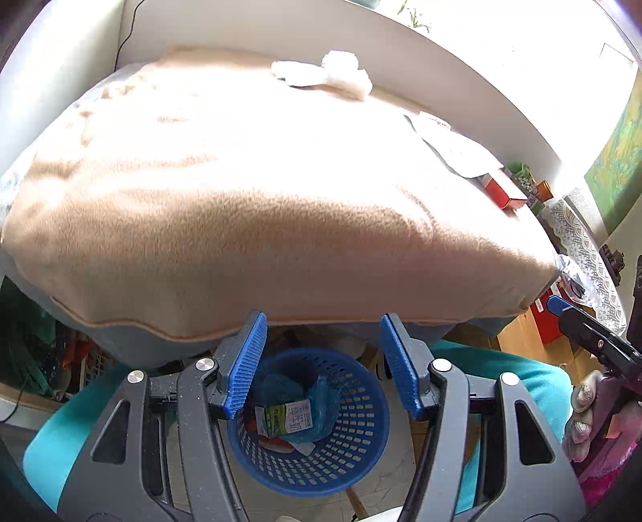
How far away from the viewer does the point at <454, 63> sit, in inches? 14.8
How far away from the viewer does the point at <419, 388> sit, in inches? 2.5
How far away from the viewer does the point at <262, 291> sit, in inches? 6.2
